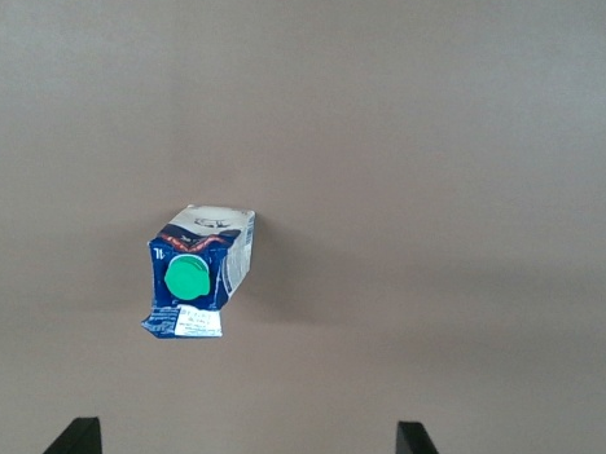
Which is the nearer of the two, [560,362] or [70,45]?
[70,45]

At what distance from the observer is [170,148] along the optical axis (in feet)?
1.79

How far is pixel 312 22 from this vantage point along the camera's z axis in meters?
0.53

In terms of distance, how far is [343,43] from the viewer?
1.735ft

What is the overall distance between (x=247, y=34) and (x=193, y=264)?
27.9 centimetres

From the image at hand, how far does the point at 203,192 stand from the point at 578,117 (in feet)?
1.35

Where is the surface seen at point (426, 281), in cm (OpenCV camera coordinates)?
(14.2, 6.3, 57.9)

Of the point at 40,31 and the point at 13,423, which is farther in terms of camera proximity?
the point at 13,423

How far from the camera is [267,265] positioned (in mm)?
572

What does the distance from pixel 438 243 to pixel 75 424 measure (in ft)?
1.60

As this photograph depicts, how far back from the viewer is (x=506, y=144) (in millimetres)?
552

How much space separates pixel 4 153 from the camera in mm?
542

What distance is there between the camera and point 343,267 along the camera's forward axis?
57.4 cm

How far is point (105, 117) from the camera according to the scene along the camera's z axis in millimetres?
538

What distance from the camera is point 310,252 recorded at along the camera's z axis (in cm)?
57.0

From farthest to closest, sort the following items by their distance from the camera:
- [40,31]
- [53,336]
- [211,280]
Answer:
[53,336] → [40,31] → [211,280]

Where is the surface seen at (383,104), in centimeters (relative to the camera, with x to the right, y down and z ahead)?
(8.5, -13.0, 54.1)

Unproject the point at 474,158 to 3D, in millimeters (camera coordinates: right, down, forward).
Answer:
(186, -74, 554)

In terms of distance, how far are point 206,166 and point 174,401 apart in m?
0.29

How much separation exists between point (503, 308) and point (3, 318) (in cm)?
59.1

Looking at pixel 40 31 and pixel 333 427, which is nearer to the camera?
pixel 40 31

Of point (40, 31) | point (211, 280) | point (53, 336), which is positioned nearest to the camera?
point (211, 280)

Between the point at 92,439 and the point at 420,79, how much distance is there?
1.600 feet
